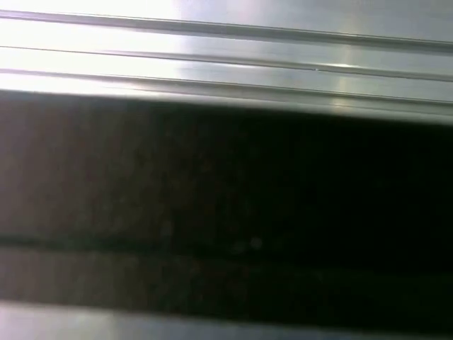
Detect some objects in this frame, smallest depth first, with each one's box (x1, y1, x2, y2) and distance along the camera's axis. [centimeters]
- dark brown panel: [0, 249, 453, 333]; 16.3 cm
- silver metal rail: [0, 0, 453, 122]; 18.9 cm

